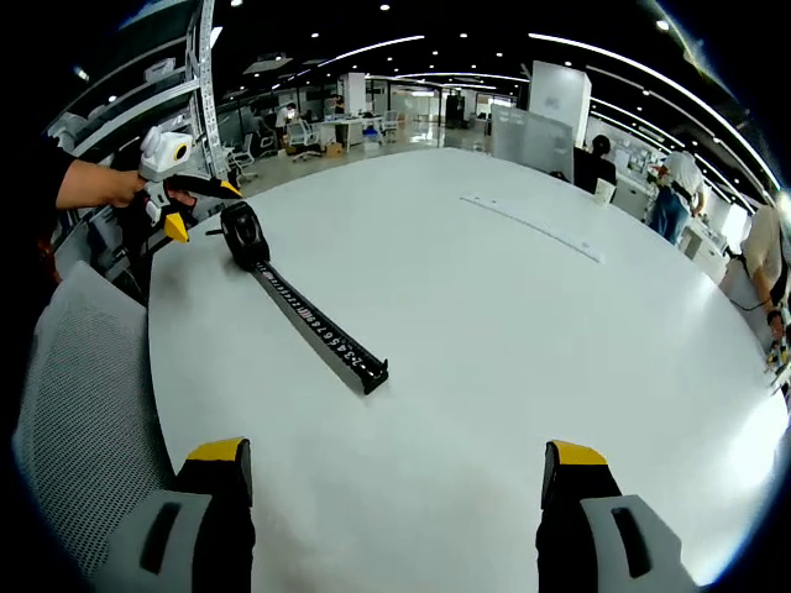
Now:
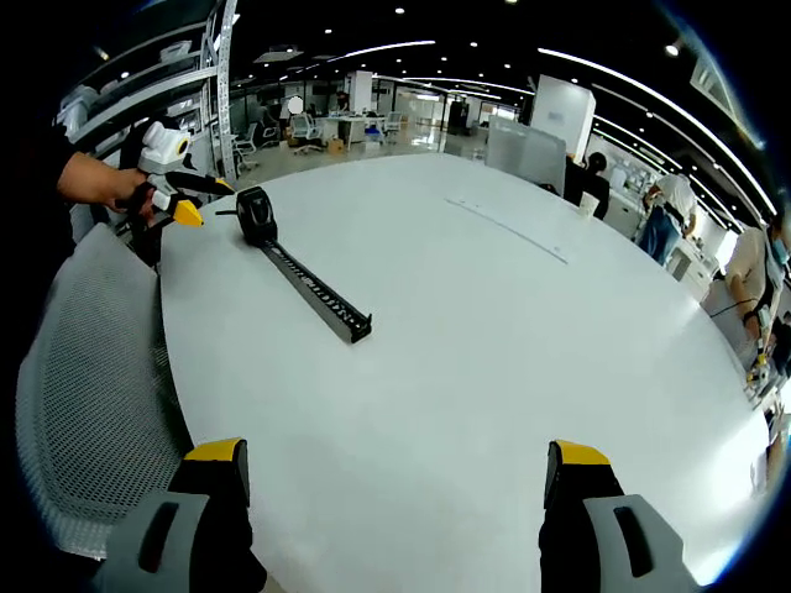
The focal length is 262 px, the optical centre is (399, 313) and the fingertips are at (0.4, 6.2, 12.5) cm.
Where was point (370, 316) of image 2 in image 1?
[385, 361]
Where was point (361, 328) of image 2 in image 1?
[376, 376]
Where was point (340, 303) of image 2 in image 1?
[347, 342]
